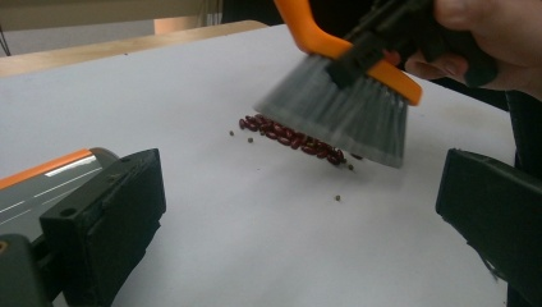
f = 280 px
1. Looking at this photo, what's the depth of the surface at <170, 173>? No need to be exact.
240 mm
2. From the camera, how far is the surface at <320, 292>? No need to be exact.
182 mm
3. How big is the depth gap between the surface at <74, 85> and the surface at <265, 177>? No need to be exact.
63 mm
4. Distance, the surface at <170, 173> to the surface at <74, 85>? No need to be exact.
188 mm
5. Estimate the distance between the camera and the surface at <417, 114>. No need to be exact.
412 mm
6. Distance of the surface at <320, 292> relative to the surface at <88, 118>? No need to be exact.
268 mm
